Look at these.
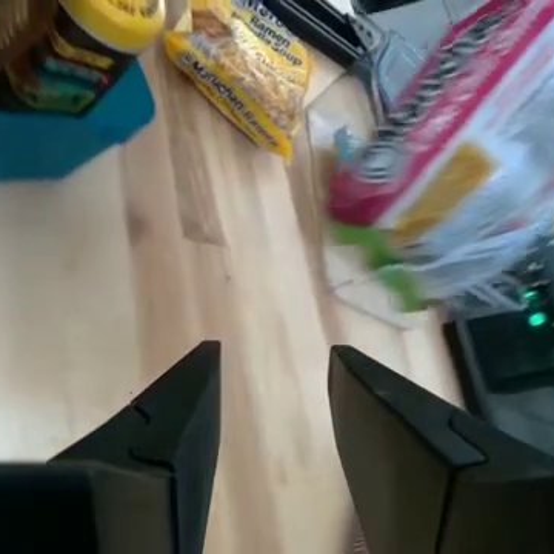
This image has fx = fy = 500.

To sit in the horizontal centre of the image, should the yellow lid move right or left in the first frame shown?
right
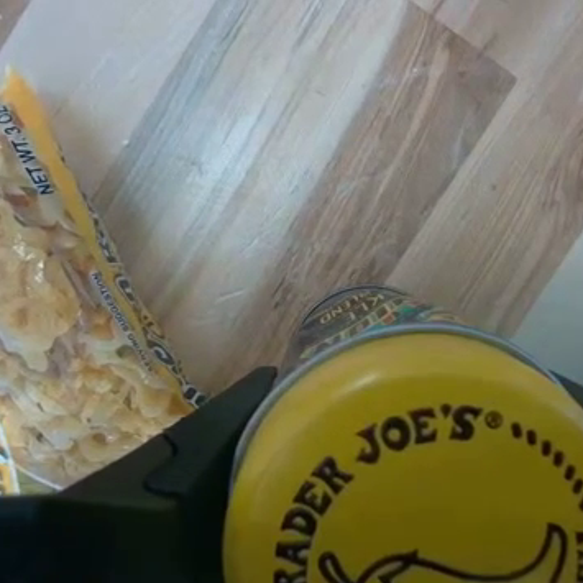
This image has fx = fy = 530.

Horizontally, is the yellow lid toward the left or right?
right
